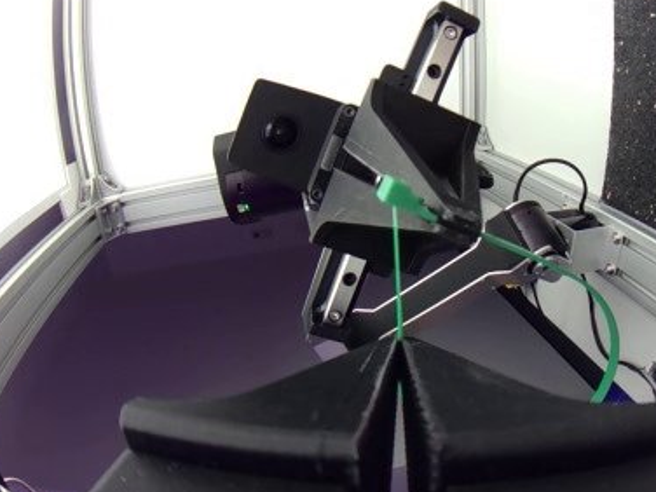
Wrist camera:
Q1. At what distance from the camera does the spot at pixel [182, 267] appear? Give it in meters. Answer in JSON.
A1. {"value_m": 2.721}

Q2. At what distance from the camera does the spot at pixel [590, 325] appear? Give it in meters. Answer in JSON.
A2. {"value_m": 0.467}

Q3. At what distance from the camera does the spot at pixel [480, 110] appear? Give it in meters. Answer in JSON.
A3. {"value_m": 0.689}

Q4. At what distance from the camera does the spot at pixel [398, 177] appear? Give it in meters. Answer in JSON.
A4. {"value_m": 0.107}

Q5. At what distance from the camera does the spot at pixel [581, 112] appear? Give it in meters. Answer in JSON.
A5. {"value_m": 0.422}

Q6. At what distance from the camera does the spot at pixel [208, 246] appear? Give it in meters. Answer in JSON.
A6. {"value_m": 2.963}

